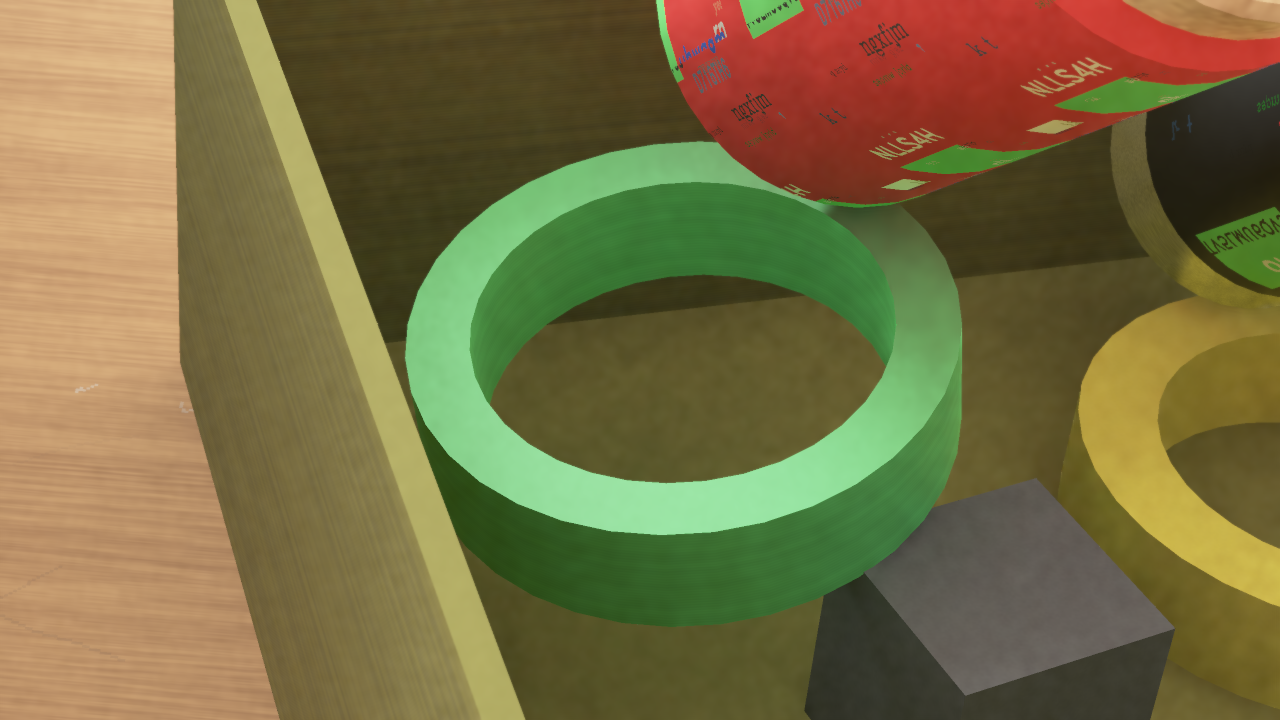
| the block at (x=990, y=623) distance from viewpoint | 47cm |
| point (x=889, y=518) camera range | 48cm |
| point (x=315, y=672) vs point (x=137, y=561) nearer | Point (x=315, y=672) |
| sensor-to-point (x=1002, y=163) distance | 47cm |
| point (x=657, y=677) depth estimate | 52cm |
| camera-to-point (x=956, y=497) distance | 57cm |
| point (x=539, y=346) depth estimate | 59cm |
